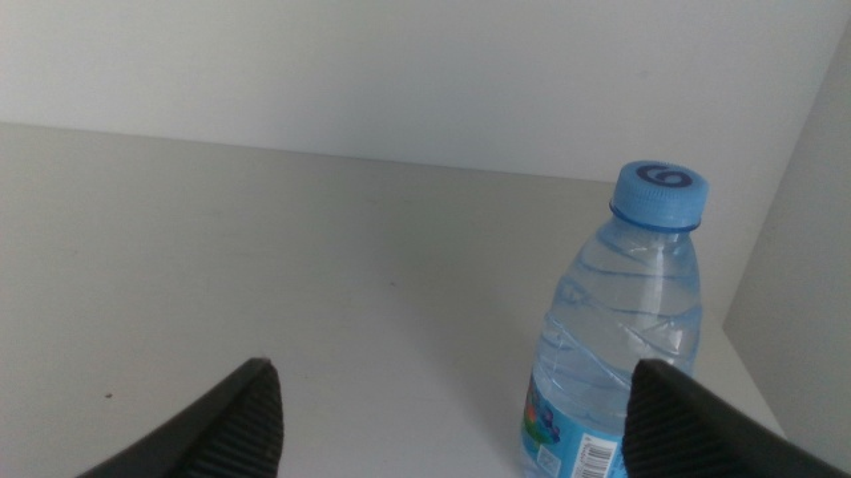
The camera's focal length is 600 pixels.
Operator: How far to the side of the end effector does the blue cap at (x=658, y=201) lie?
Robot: right: 7.2 cm
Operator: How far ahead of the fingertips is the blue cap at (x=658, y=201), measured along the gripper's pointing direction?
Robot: 9.6 cm
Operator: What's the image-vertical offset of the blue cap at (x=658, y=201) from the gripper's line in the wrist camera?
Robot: up: 1.2 cm
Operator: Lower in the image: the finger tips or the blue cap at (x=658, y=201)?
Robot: the finger tips
